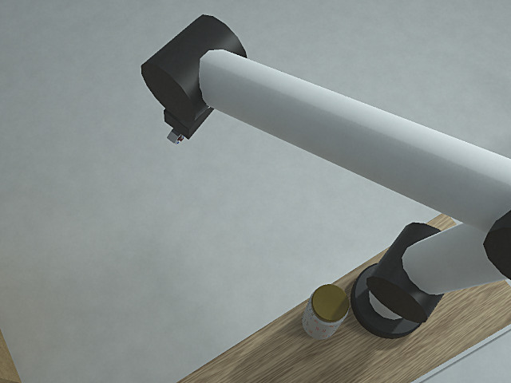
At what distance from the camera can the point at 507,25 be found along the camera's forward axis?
7.665 ft

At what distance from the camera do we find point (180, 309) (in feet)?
5.724

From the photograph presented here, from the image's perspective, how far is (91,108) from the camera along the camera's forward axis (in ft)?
6.934

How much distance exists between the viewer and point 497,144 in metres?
2.050

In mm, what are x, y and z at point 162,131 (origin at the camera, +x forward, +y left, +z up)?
(2067, 379, 246)

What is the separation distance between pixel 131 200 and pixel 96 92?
0.548m

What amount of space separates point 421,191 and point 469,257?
118mm

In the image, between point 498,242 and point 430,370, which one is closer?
point 498,242

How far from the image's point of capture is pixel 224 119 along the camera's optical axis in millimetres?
2095

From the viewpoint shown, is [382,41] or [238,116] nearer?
[238,116]

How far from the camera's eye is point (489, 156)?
1.737 ft

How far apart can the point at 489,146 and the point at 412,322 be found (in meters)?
1.362

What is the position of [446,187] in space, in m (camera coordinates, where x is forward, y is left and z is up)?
(0.534, -0.201, 0.005)

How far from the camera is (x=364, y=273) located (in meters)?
0.970

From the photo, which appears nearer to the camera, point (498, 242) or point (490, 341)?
point (498, 242)

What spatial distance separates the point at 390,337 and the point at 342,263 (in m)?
0.892

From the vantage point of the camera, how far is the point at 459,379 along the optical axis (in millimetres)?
916
